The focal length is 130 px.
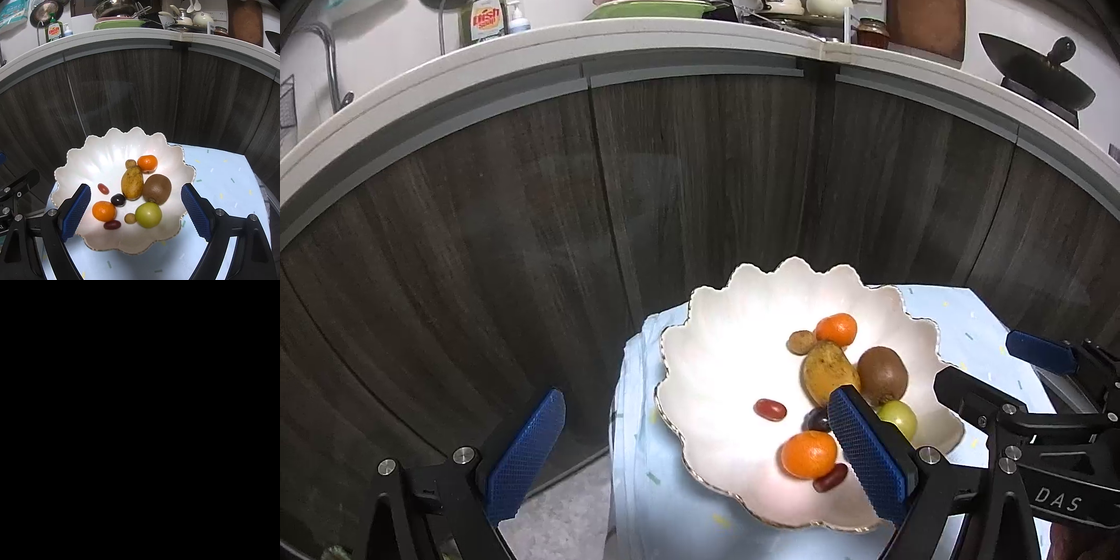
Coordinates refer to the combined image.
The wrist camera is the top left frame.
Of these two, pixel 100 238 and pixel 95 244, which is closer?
pixel 95 244

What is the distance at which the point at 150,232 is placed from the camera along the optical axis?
191mm

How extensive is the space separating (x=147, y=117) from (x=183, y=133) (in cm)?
21.8

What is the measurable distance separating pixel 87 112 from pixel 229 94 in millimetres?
489

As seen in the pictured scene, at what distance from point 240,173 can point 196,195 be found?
319 millimetres

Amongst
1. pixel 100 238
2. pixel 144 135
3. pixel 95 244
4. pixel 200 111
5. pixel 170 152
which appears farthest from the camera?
pixel 200 111

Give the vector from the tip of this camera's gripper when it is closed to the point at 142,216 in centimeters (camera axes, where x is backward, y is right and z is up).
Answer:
(-6.7, 0.8, -8.2)

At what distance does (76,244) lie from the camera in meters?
0.178

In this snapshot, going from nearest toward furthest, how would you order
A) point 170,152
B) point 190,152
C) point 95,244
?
point 95,244 < point 170,152 < point 190,152

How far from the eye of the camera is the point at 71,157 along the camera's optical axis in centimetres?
27.9

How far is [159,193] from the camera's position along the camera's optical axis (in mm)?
223

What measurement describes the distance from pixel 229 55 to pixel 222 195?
16.06 inches

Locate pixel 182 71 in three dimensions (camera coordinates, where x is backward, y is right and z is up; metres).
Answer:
(-0.500, 0.187, 0.298)

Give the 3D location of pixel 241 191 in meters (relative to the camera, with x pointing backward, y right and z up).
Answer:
(-0.247, 0.263, -0.126)

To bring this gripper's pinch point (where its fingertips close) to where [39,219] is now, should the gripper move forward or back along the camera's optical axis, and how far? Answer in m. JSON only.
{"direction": "back", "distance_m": 0.071}

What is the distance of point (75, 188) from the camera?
25.7 cm

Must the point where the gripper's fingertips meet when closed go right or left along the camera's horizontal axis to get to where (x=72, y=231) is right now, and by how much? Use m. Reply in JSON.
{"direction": "left", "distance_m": 0.042}

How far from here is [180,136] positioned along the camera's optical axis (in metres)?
0.688

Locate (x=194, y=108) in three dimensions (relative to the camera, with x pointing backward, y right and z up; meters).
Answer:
(-0.528, 0.235, 0.138)

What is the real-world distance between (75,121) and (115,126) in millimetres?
160

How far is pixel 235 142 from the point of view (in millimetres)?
386

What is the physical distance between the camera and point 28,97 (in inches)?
11.17

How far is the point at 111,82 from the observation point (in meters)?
0.412

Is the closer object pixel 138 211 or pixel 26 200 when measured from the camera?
pixel 138 211

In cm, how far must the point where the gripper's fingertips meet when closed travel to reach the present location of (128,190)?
12.4

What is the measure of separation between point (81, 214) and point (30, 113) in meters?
0.408
